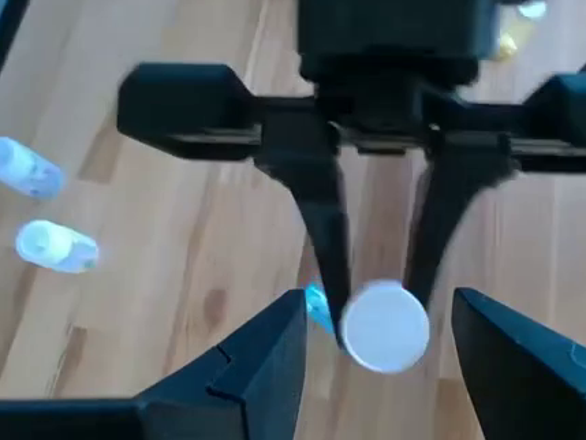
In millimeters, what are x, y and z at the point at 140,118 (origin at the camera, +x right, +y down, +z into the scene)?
(-49, -33, 149)

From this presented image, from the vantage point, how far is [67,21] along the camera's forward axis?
0.464 metres

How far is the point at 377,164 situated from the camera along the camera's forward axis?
0.405 metres

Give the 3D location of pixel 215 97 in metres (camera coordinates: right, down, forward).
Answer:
(-0.024, -0.039, 0.146)

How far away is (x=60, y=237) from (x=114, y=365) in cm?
11.3

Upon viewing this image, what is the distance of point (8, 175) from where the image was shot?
35.6 cm

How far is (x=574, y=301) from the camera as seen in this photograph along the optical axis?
36.1 cm

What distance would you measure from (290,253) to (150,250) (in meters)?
0.121

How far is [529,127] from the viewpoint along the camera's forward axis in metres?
0.150

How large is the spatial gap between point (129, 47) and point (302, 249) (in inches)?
10.36

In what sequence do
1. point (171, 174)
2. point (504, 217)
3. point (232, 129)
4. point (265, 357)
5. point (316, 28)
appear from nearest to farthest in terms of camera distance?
point (265, 357)
point (316, 28)
point (232, 129)
point (504, 217)
point (171, 174)

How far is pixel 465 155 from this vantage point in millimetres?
145

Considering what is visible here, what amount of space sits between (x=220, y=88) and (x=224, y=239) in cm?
26.0

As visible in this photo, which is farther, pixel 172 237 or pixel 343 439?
pixel 172 237

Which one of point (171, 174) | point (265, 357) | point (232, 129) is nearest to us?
point (265, 357)

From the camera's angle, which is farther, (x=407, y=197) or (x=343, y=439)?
(x=407, y=197)

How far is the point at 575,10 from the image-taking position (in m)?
0.433

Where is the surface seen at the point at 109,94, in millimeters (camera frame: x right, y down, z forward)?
(-171, -118, 441)

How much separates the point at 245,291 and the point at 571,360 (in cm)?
33.4

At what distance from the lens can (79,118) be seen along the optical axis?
436 mm

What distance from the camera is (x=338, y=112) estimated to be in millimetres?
150

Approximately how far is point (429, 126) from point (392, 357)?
0.079 meters

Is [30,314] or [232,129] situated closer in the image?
[232,129]
